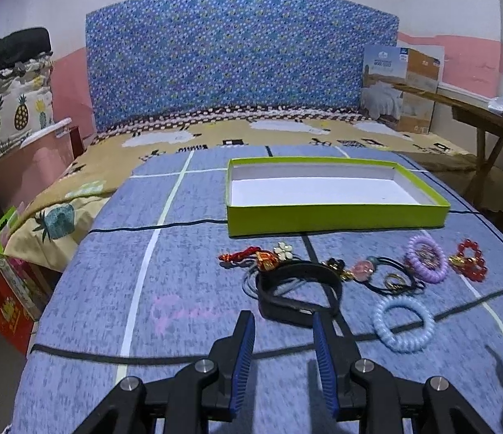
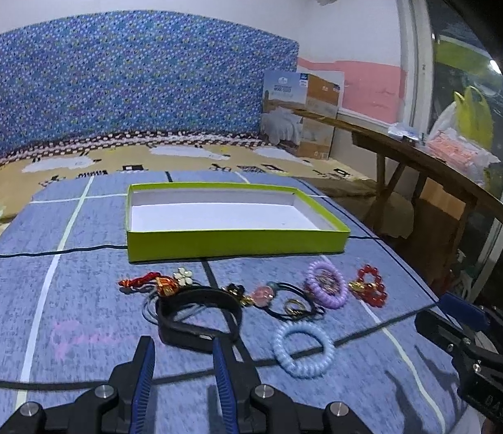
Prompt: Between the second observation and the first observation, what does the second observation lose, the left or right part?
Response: left

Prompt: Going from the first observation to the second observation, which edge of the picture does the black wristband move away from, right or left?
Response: right

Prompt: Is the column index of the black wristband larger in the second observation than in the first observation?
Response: no

